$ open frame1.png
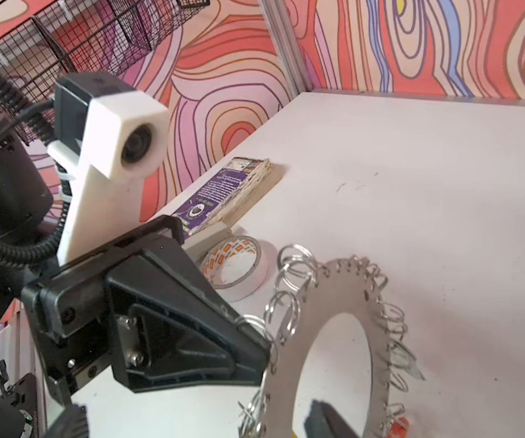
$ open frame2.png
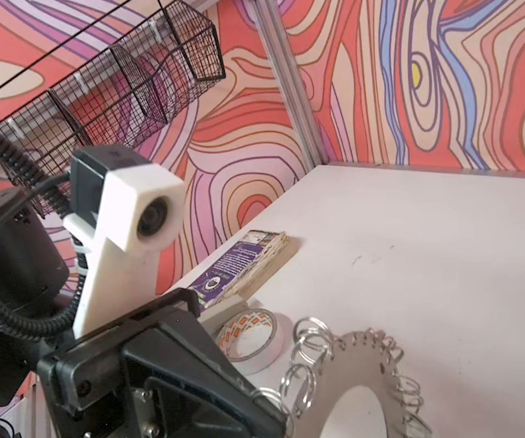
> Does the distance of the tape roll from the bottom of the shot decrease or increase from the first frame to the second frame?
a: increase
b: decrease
b
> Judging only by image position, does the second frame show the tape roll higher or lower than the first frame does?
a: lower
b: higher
a
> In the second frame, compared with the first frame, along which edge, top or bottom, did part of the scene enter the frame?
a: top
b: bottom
a
